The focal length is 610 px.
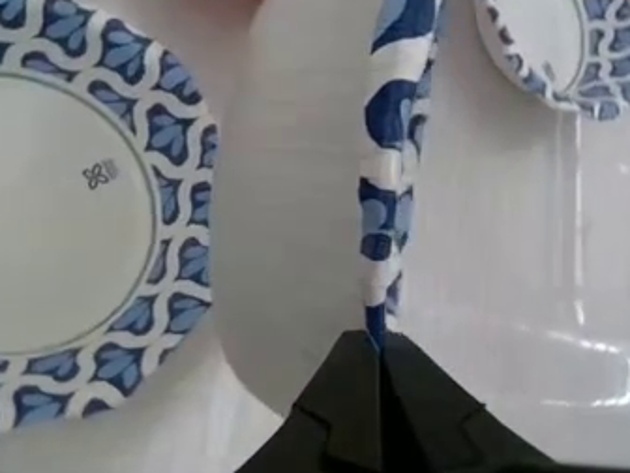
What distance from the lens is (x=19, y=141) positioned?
0.901ft

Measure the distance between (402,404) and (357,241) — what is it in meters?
0.034

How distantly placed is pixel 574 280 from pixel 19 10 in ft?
1.431

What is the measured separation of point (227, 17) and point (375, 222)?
303mm

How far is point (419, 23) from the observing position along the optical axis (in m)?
0.097

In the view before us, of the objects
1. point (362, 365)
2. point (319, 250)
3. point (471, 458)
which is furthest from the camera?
point (319, 250)

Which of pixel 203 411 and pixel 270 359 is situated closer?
pixel 270 359

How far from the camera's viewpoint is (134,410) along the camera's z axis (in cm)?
30.6

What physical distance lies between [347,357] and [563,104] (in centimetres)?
40.8

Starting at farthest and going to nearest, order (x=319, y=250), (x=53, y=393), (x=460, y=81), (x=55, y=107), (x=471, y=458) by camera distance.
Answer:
(x=460, y=81) > (x=55, y=107) > (x=53, y=393) > (x=319, y=250) > (x=471, y=458)

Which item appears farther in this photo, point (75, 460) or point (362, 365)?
point (75, 460)

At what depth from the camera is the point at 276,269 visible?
0.118 metres

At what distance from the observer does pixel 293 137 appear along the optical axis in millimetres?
113

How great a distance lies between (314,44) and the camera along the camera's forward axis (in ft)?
0.368

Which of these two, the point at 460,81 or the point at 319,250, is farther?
the point at 460,81

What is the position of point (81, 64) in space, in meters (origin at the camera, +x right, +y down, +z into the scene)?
(-0.104, -0.076, 0.268)

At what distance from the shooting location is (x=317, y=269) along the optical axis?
4.33 inches

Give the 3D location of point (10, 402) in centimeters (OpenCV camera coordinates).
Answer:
(-11.8, 6.4, 22.9)

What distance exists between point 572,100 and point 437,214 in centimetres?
14.1

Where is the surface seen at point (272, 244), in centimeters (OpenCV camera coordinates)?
(-0.8, 0.2, 11.8)

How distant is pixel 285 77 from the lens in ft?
0.383

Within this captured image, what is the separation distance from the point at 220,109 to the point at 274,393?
0.832 ft

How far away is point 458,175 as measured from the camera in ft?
1.457
